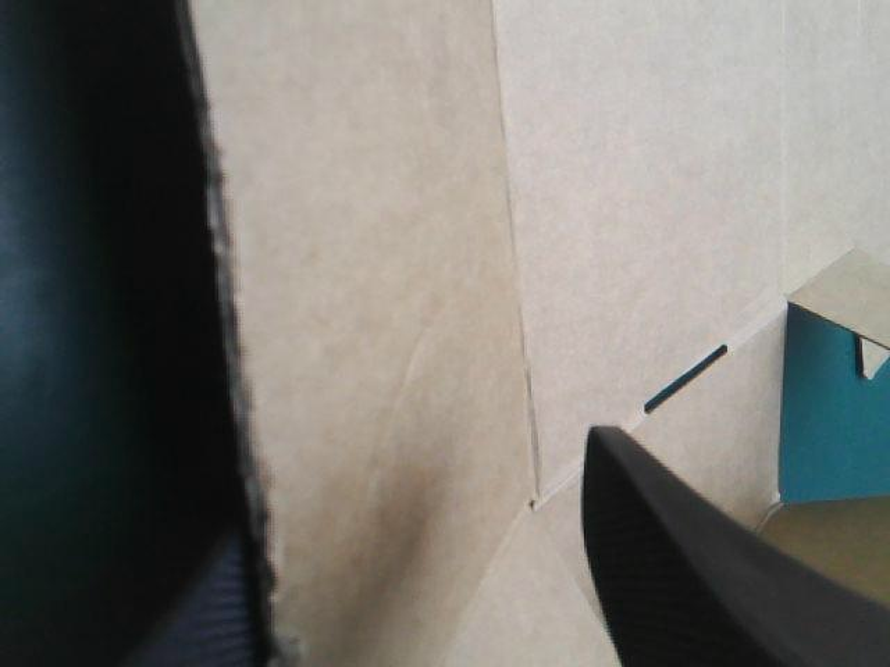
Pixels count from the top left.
end effector lateral offset to the box at (388, 277) = left by 1.0 cm
distance from camera to the box at (388, 277) = 10.9 cm
